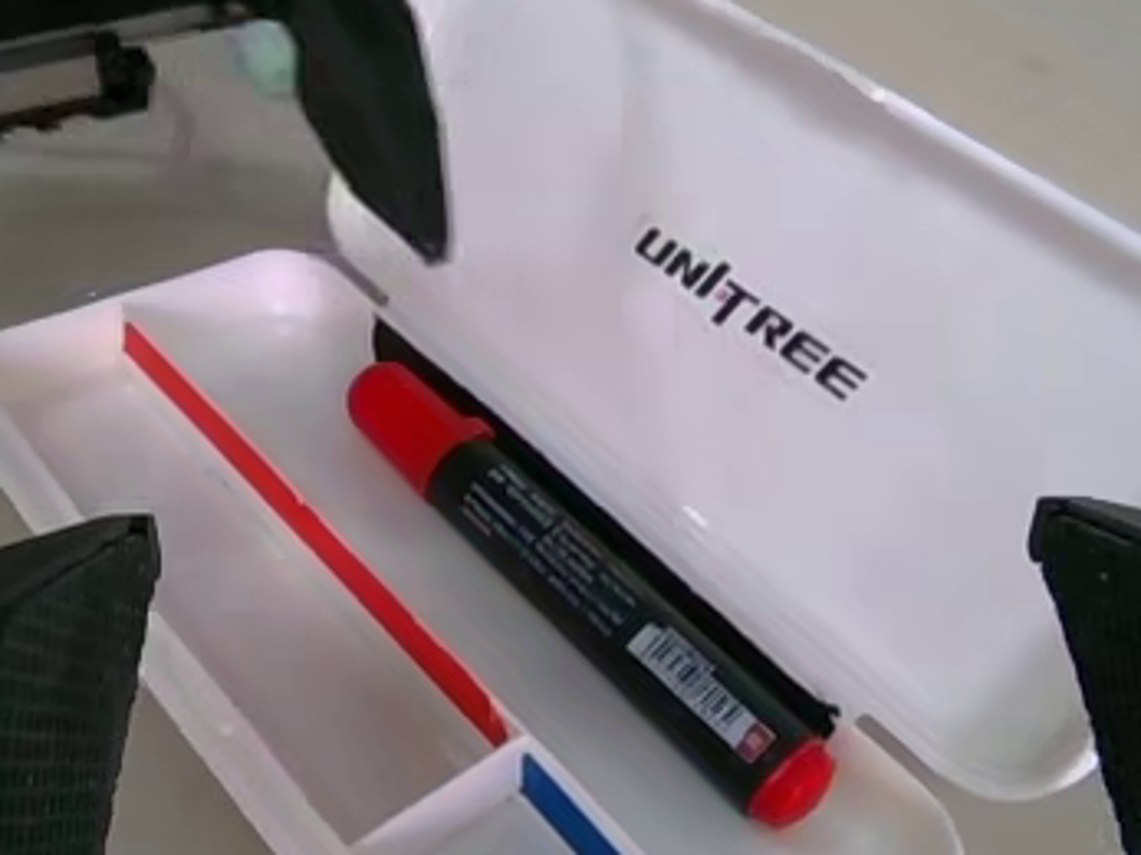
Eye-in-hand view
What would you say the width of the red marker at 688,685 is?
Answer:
1.6 cm
